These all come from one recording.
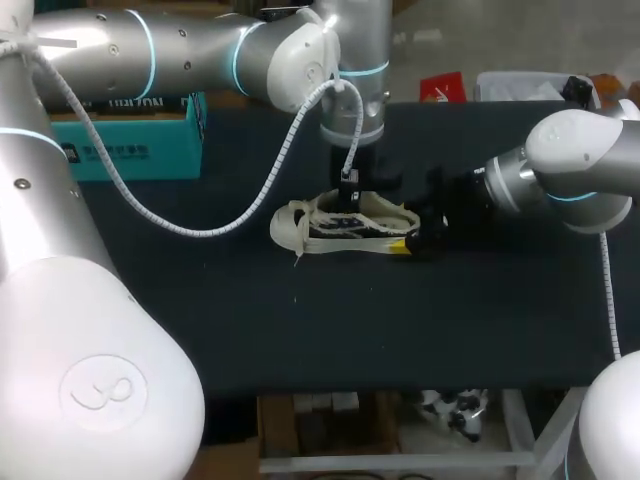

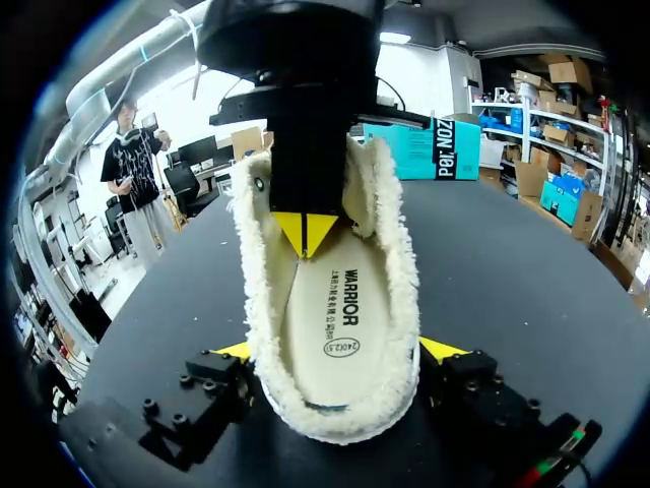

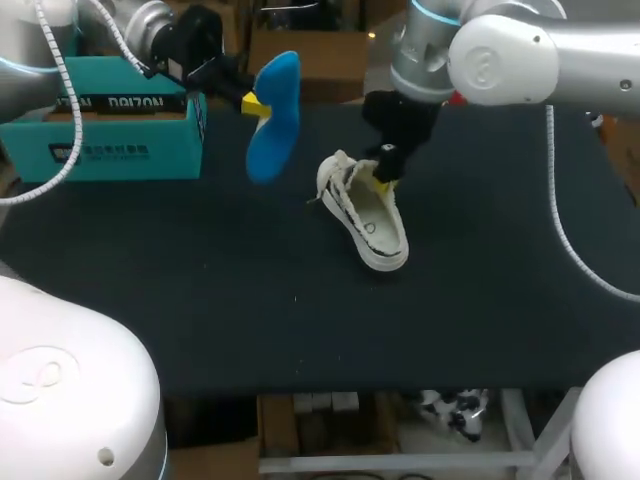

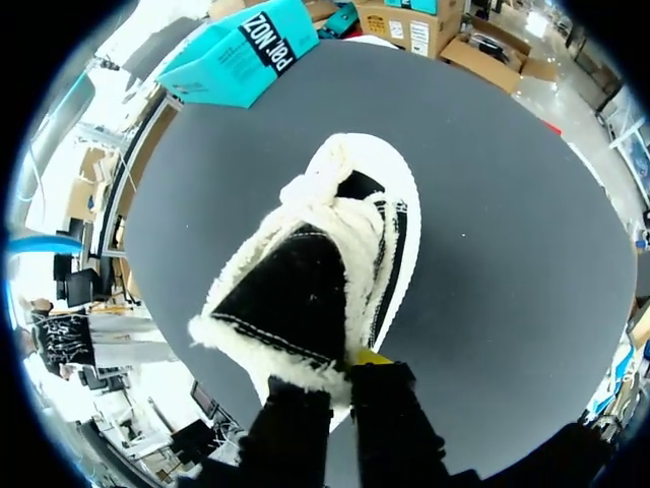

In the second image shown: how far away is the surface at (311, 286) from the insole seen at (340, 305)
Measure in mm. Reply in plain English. Around 25 millimetres.
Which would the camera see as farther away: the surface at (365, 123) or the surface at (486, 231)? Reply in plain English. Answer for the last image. That's the surface at (365, 123).
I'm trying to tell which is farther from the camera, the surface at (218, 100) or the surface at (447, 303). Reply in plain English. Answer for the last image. The surface at (218, 100) is the more distant one.
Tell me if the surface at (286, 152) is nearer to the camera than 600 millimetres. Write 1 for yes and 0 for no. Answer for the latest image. 1
